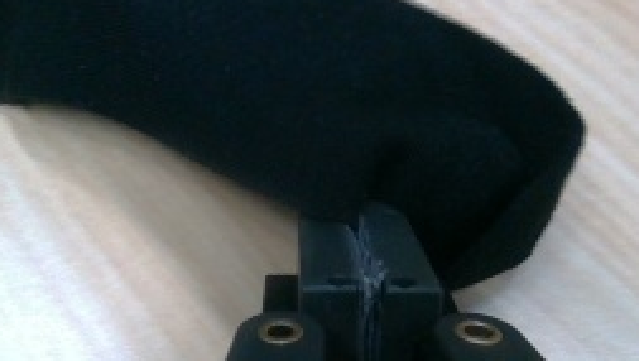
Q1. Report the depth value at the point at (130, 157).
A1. 5.3 inches

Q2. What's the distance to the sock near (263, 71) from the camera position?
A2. 4.4 inches

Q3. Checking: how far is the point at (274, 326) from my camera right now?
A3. 2.8 inches

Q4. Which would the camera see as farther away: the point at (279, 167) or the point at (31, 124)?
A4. the point at (31, 124)

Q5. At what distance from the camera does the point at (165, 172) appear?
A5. 5.2 inches

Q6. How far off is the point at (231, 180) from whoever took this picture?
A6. 5.0 inches

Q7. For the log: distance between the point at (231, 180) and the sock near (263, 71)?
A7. 1.1 inches

